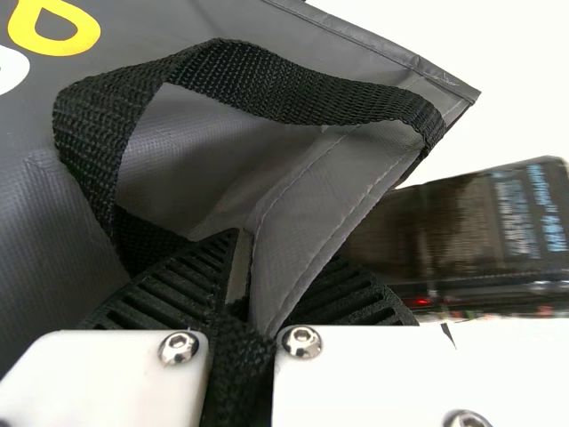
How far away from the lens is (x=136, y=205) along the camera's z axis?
161 millimetres
